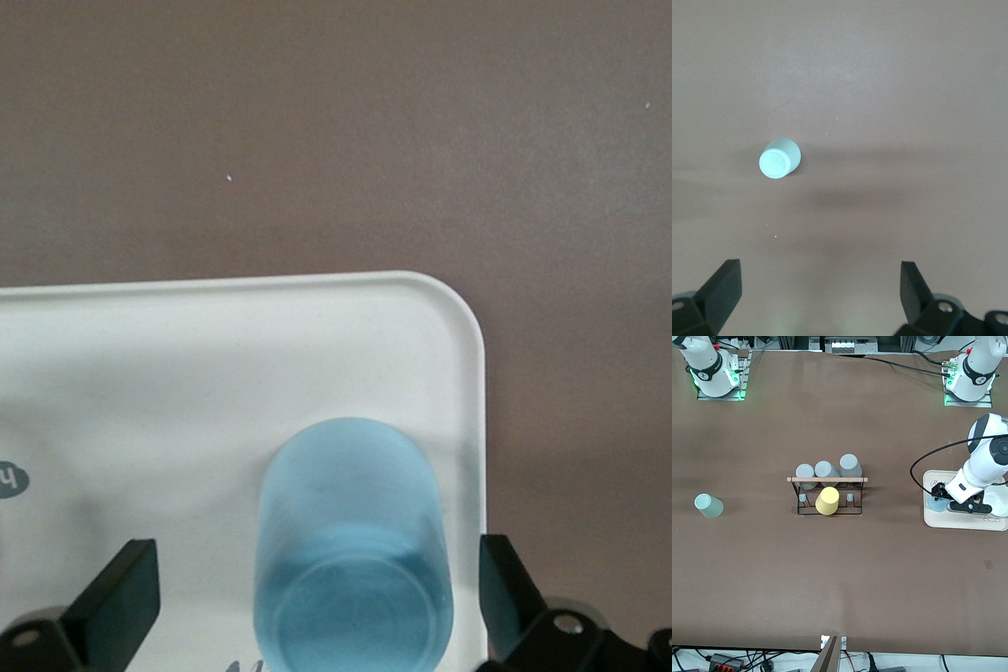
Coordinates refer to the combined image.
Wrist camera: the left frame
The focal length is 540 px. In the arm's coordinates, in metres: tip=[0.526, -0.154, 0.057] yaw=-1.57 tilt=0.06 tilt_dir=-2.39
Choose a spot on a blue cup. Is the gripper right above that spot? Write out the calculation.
Blue cup: at (352, 562)
Spot straight below the gripper: (321, 546)
Error right in the picture ≈ 0.009 m
Error up in the picture ≈ 0.009 m (measured parallel to the ground, though from here the point appears below the landing spot)
Picture right, in the arm's axes = (cos(yaw), sin(yaw)) = (cos(-1.57), sin(-1.57)) = (0.001, -1.000)
Picture up, in the arm's axes = (-sin(yaw), cos(yaw)) = (1.000, 0.001)
Move = error right × picture right + error up × picture up = 0.009 × (0.001, -1.000) + 0.009 × (1.000, 0.001) = (0.009, -0.009) m
Target = tip + move = (0.526, -0.154) + (0.009, -0.009) = (0.535, -0.163) m
Distance to move = √(0.009² + (-0.009)²) = 0.013 m
Lined up (within 0.02 m)? 0.013 < 0.02, so yes
